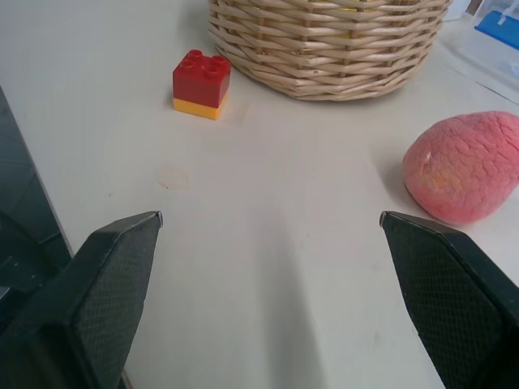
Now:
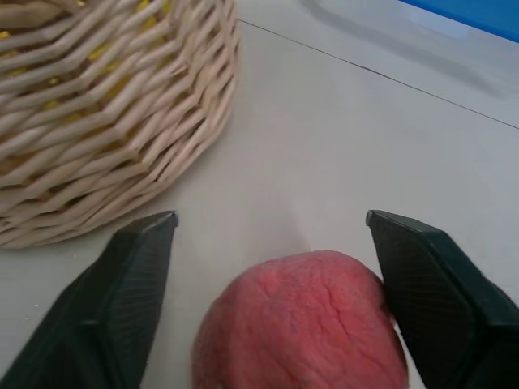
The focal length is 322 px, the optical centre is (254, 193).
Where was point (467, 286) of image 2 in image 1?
on the gripper
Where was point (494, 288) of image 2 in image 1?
on the gripper
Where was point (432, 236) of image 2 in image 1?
on the gripper
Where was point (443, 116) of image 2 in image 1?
out of view
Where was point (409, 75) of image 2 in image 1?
out of view
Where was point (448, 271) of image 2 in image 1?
on the gripper
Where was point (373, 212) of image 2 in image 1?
on the gripper
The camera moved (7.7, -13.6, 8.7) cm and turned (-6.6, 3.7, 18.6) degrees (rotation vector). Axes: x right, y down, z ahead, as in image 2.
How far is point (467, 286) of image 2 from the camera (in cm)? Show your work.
Match in image 1: it moves with the camera, so can't triangulate
Depth by eye ~ 6.0 cm
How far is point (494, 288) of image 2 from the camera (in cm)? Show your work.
Match in image 1: it moves with the camera, so can't triangulate
Depth by eye ~ 5.9 cm
